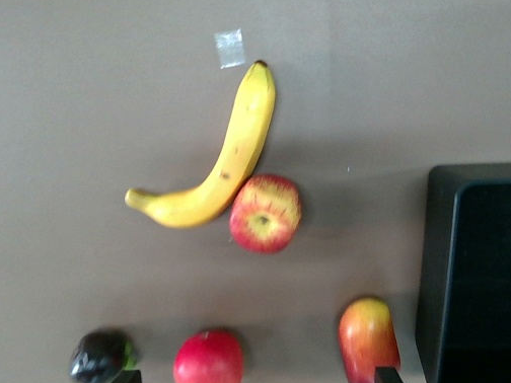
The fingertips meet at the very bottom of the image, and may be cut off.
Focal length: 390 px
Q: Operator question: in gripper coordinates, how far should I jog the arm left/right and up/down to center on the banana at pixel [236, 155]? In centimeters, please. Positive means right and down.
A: -3.5, -11.1
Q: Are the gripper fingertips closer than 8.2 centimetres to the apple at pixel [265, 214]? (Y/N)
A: N.
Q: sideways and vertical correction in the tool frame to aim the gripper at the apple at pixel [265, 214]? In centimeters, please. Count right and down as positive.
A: -0.9, -5.8
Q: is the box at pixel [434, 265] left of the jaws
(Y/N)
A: N.
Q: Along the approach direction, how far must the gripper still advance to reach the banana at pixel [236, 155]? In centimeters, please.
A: 20.8
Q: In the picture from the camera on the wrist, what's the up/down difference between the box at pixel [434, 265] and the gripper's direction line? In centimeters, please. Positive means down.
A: -0.8
